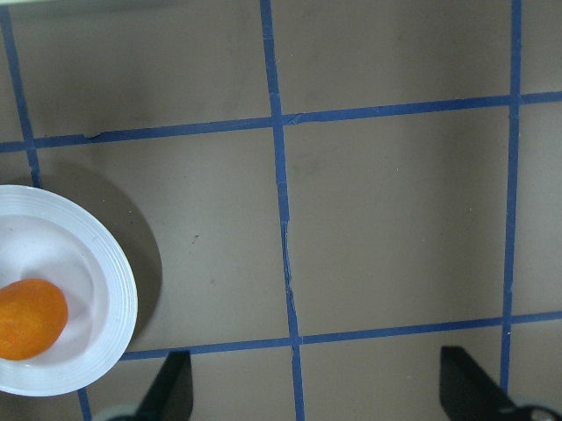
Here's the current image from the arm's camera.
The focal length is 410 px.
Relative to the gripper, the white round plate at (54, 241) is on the left.
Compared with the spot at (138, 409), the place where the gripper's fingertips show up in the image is higher.
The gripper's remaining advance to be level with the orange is 210 millimeters.
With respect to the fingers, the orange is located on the left.
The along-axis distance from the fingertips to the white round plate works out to 256 millimeters.
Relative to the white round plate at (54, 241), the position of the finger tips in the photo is lower.
